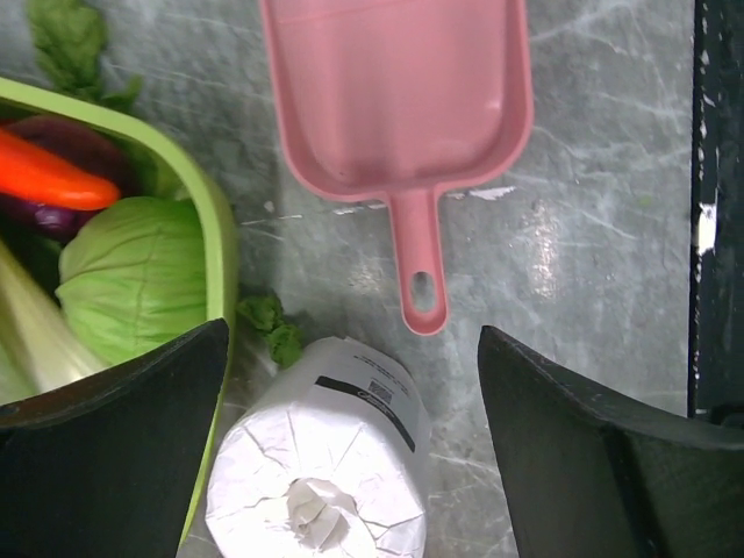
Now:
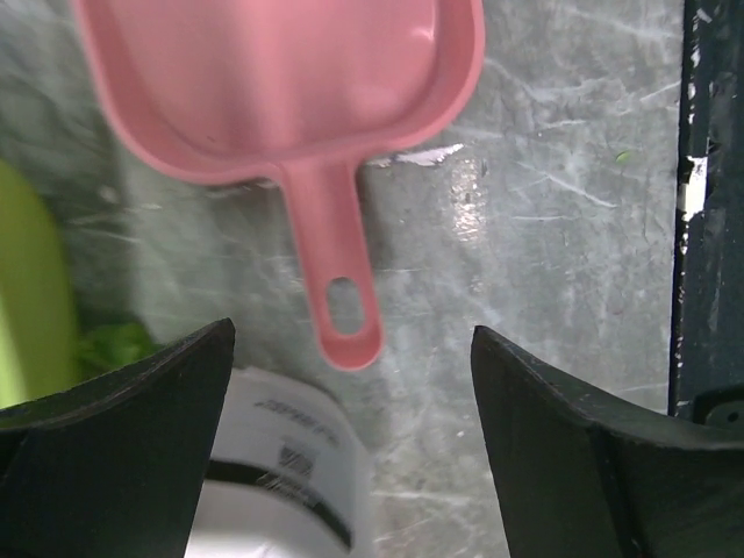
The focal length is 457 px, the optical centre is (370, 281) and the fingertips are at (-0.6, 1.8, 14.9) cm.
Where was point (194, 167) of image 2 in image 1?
[330, 190]
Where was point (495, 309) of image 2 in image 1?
[537, 313]
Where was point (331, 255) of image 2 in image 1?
[417, 256]
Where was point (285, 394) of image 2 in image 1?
[373, 357]
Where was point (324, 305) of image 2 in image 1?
[409, 289]
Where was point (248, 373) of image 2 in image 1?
[347, 340]
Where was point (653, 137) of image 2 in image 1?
[670, 188]
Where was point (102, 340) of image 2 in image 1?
[253, 304]
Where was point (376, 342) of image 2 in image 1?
[443, 319]
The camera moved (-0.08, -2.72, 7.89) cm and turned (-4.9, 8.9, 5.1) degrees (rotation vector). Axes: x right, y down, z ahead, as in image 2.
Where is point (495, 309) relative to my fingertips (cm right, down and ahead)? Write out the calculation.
Same point in image 1: (537, 313)
Lens distortion: small
Corrected for the turn = (537, 313) rotated by (4.9, -8.9, -5.1) degrees = (461, 262)
Shift in y = 262 - 309 = -47 px
Pixels from centre = 262 - 281 = -19 px
Depth = (focal length * move down - pixels from centre * move ahead) / shift = (457 * (-2.72) - (-19) * 7.89) / (-47) = (-1243.04 - (-149.91)) / (-47) = -1093.13 / (-47) = 23.3 cm
Right of the camera = (x - centre x) * depth / focal length = (495 - 370) * 23.3 / 457 = 6.4 cm
Down from the camera = (y - centre y) * depth / focal length = (309 - 281) * 23.3 / 457 = 1.4 cm
Offset = (right, down, depth) - fingertips = (6.4, 1.4, 23.3) - (-0.6, 1.8, 14.9) = (7.0, -0.4, 8.4) cm
Between the fingers? no
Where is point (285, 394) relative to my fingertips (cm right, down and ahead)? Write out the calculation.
Same point in image 1: (373, 357)
Lens distortion: small
Corrected for the turn = (373, 357) rotated by (4.9, -8.9, -5.1) degrees = (307, 320)
Shift in y = 320 - 394 = -74 px
Pixels from centre = 320 - 281 = 39 px
Depth = (focal length * move down - pixels from centre * move ahead) / shift = (457 * (-2.72) - 39 * 7.89) / (-74) = (-1243.04 - 307.71) / (-74) = -1550.75 / (-74) = 21.0 cm
Right of the camera = (x - centre x) * depth / focal length = (285 - 370) * 21.0 / 457 = -3.9 cm
Down from the camera = (y - centre y) * depth / focal length = (394 - 281) * 21.0 / 457 = 5.2 cm
Offset = (right, down, depth) - fingertips = (-3.9, 5.2, 21.0) - (-0.6, 1.8, 14.9) = (-3.3, 3.4, 6.1) cm
Between the fingers? no
